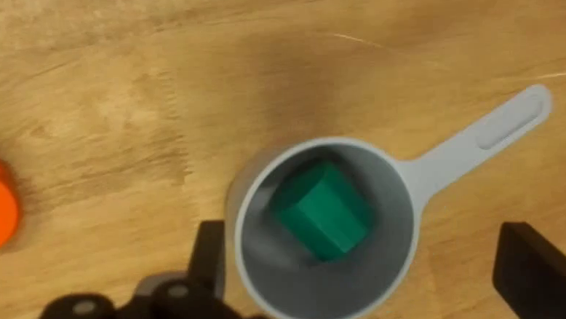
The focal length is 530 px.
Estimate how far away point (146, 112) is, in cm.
26.4
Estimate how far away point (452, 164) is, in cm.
30.9
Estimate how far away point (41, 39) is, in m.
0.247
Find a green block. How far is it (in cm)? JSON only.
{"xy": [321, 208], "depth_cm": 24.3}
